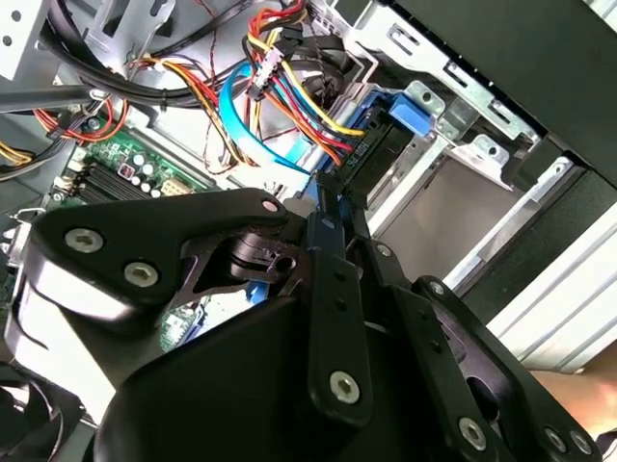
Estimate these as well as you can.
Q1. What is the direct line distance between the surface at (616, 81) and the surface at (294, 245) in millimetres? Tell me briefly.
A1. 132 mm or so.

Q2. Identify the one closer to the camera: the surface at (294, 245) or the surface at (283, 153). Answer in a sentence.
A2. That would be the surface at (294, 245).

Q3. What's the range from the camera to the surface at (604, 101) in millimetres? Tell me briefly.
A3. 139 mm.

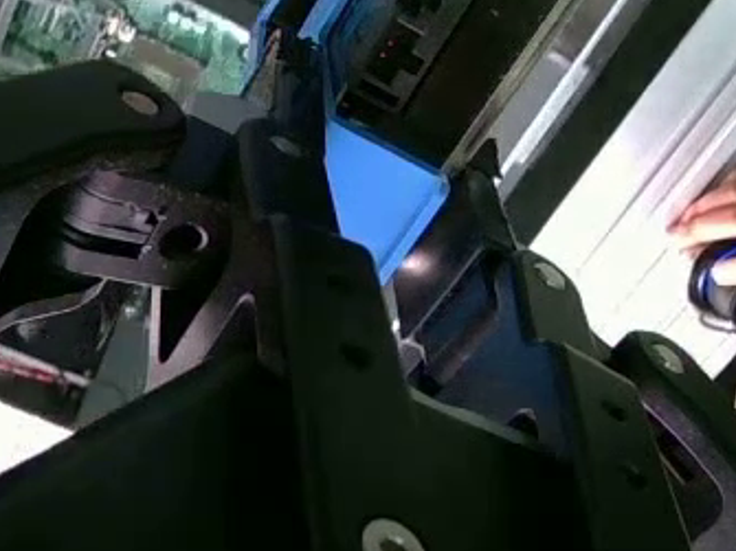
Q4. What is the direct line distance between the surface at (620, 218) and the surface at (258, 317) in millimetres? Tell me briefly.
A4. 490 mm or so.

Q5. Identify the one closer to the camera: the surface at (513, 246) or the surface at (258, 317). Answer in a sentence.
A5. That would be the surface at (258, 317).

Q6. What's the range from the camera to the surface at (620, 218) in millimetres? Tell me briefly.
A6. 548 mm.

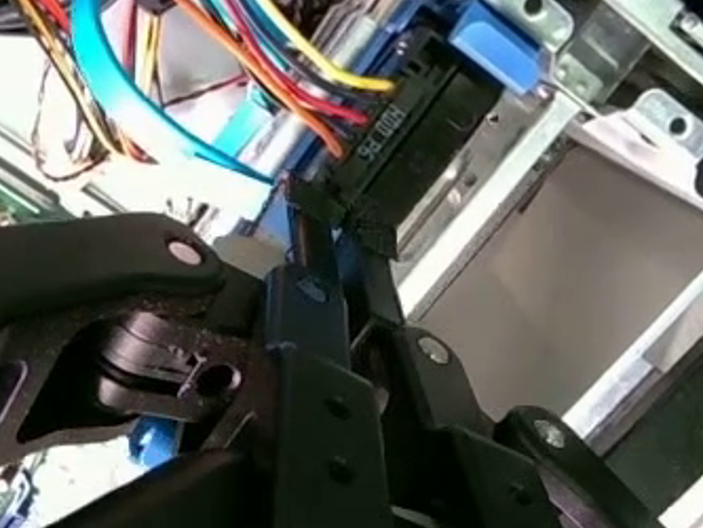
Q7. What is the direct line distance between the surface at (661, 376) and the surface at (404, 239) in millimetres? Tell me briefly.
A7. 58 mm or so.

Q8. Identify the one closer to the camera: the surface at (416, 372) or the surface at (231, 47). Answer in a sentence.
A8. That would be the surface at (416, 372).

Q9. What's the range from the camera to the surface at (438, 117) in millimetres? Tell me briefly.
A9. 170 mm.

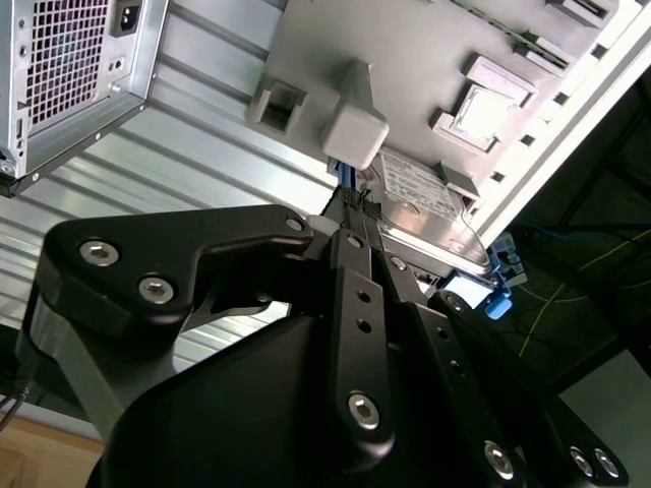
Q10. What is the direct line distance between the surface at (52, 221) and the surface at (215, 106) in millimetres? Tell me briefly.
A10. 229 mm or so.

Q11. Identify the one closer to the camera: the surface at (402, 83) or the surface at (131, 247). Answer in a sentence.
A11. That would be the surface at (131, 247).

Q12. What's the range from the camera to the surface at (401, 430) in millimetres? Tell me briefly.
A12. 73 mm.

